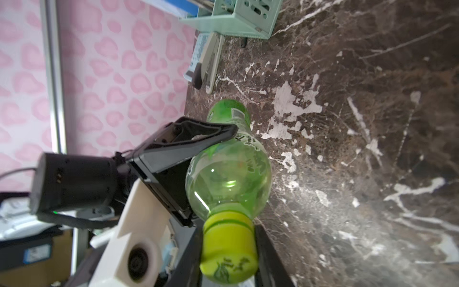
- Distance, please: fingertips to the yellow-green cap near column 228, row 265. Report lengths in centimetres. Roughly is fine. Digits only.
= 2
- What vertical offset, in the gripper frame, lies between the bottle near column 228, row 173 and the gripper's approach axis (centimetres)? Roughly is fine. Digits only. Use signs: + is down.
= -2
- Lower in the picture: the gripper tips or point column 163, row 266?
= point column 163, row 266
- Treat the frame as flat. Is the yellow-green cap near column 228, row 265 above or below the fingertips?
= below
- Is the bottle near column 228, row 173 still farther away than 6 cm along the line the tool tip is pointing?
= no
